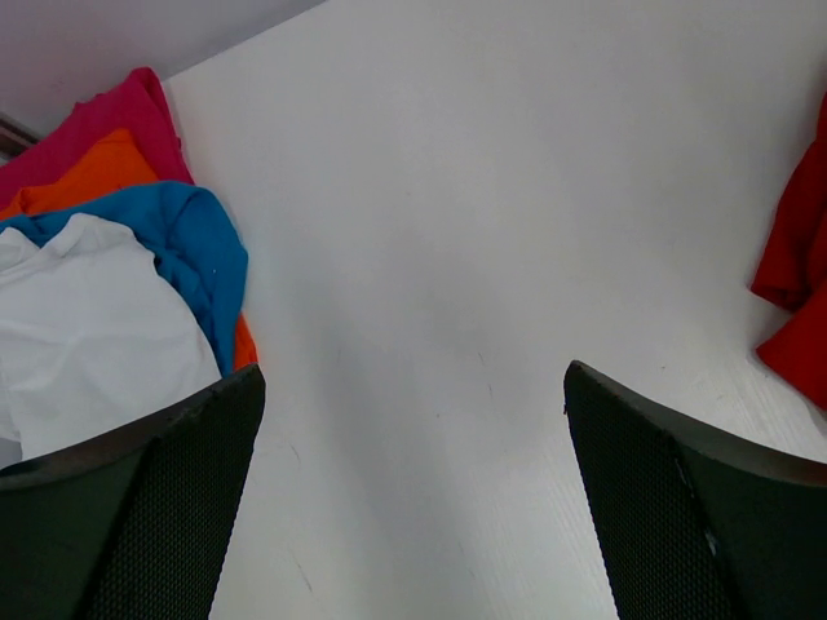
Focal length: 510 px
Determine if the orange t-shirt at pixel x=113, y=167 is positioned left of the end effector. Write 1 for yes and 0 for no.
1
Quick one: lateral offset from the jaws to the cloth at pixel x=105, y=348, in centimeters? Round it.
left: 23 centimeters
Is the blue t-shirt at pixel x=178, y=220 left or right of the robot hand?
left
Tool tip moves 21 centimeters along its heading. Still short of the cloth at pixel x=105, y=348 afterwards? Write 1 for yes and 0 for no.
0
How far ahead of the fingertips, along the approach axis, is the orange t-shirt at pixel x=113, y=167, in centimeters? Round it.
30 centimeters
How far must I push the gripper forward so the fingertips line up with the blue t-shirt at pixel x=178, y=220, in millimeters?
248 millimeters
